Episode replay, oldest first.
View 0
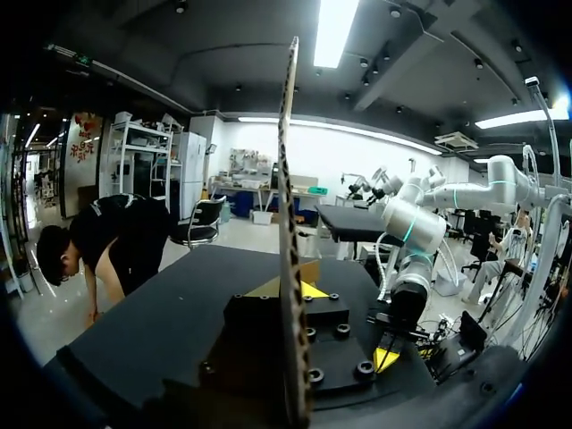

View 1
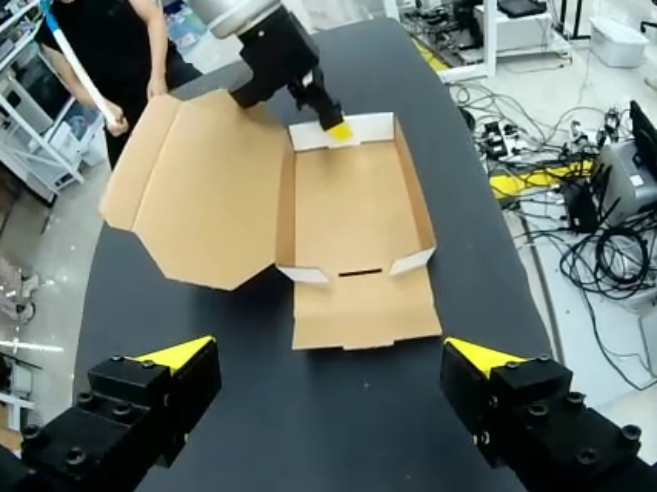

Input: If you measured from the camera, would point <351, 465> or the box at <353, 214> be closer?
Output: point <351, 465>
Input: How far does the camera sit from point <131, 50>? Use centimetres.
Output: 88
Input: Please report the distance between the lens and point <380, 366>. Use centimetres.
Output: 30
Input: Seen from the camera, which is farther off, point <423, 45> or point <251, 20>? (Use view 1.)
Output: point <423, 45>
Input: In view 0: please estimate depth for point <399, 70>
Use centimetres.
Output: 185
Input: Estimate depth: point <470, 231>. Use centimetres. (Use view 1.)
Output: 33
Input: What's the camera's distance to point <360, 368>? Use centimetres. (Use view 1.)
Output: 30
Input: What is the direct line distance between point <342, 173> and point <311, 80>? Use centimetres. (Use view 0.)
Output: 239
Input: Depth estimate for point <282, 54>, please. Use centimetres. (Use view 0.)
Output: 252
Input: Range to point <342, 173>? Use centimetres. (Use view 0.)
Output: 455
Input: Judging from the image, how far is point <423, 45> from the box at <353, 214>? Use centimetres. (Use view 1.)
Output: 185
